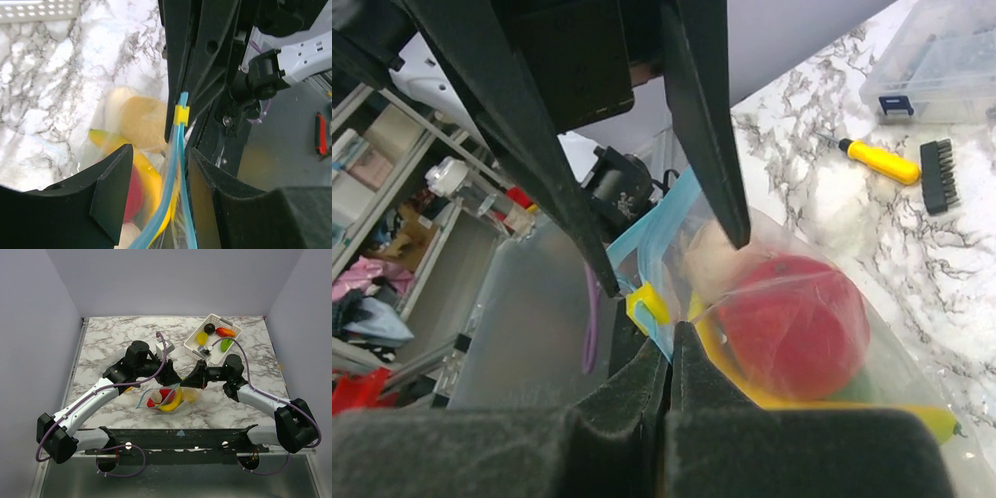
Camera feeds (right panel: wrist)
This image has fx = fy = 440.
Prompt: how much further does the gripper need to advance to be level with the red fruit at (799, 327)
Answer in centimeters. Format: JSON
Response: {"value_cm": 3.6}

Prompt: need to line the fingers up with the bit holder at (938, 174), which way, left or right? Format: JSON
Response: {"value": "right"}

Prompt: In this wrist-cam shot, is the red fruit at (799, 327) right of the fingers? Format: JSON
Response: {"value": true}

